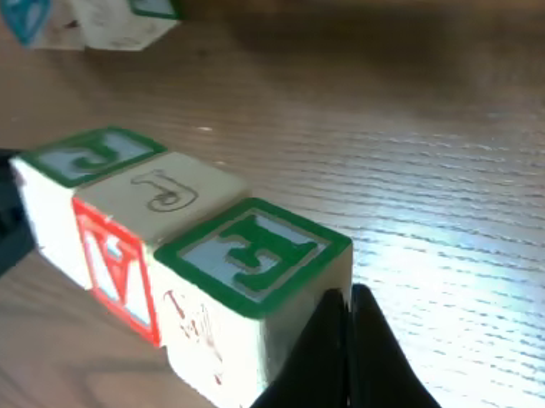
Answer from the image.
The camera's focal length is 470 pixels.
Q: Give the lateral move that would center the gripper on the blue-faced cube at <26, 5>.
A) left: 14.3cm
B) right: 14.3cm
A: A
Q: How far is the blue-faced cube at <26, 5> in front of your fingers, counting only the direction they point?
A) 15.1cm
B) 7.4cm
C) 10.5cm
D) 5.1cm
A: A
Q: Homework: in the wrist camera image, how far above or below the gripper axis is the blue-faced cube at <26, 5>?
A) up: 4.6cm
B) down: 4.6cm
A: A
